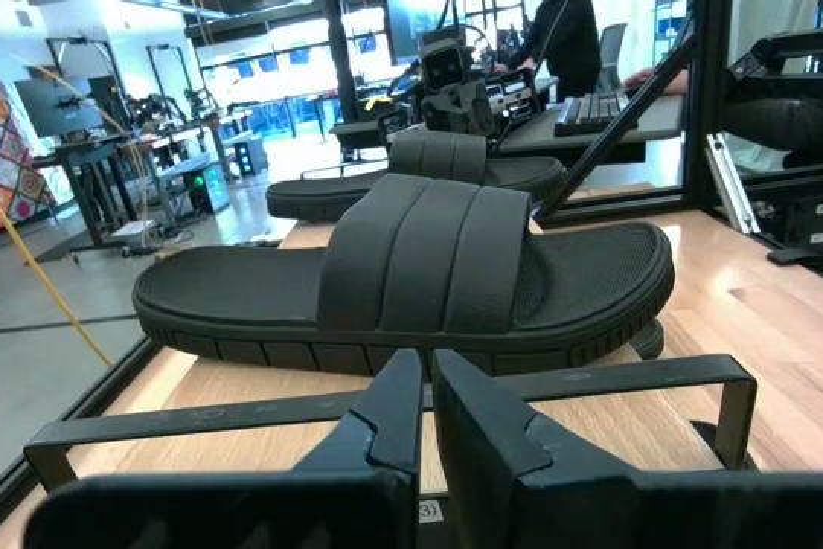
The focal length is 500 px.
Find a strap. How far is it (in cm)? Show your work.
Location: (441, 154)
Edge pixels: (393, 149), (485, 160)
Span in the image = √((485 - 393)² + (160 - 149)²) = 93 px
True span ≈ 7.0 cm
Depth = focal length · true span / span in the image = 500 · 7.0 / 93 = 37.6 cm
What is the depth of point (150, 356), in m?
0.557
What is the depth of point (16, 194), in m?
4.875
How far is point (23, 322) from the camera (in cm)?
320.5
